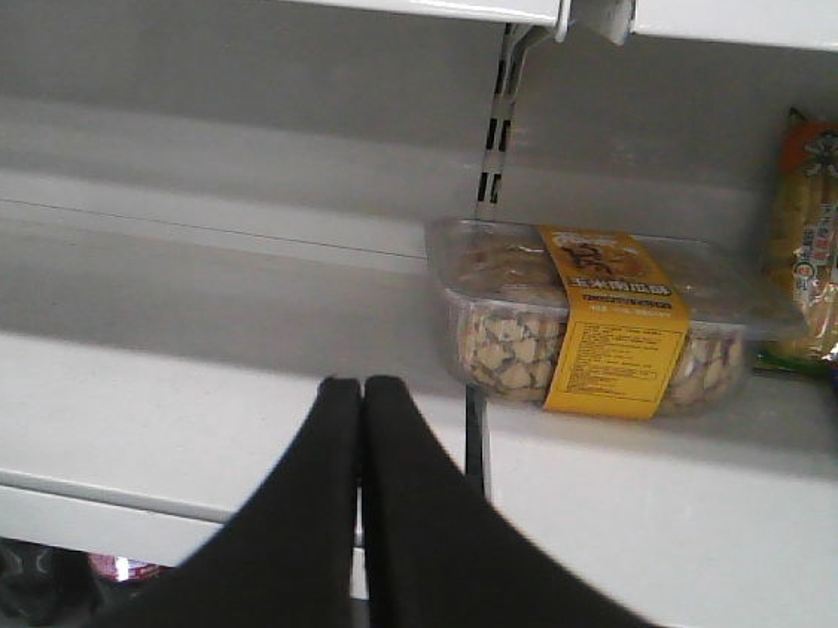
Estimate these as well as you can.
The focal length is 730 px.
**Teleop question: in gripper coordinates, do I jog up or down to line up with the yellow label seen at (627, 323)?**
Down.

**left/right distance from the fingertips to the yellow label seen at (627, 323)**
Right 16.8 centimeters.

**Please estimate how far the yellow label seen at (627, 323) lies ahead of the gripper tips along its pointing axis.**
Around 30.4 centimeters.

